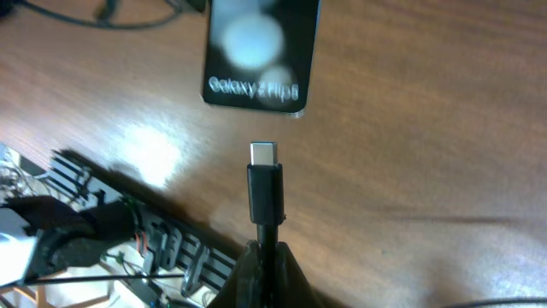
How far off is pixel (x=477, y=97) from whoever took this picture?
Answer:
About 10.0 in
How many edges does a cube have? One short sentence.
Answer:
A cube has twelve edges.
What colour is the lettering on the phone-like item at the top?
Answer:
White or silvery
what depth is pixel (x=138, y=51) at
Answer:
About 15.8 in
For my depth test, please say which of pixel (x=349, y=50) and the point at (x=266, y=192) is the farther object.
Answer:
Pixel (x=349, y=50)
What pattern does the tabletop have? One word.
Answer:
Woodgrain
Is pixel (x=357, y=26) further back in the scene than pixel (x=275, y=31)? (yes/no)
Answer:
Yes
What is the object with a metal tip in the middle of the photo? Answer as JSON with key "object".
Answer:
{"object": "USB cable connector"}
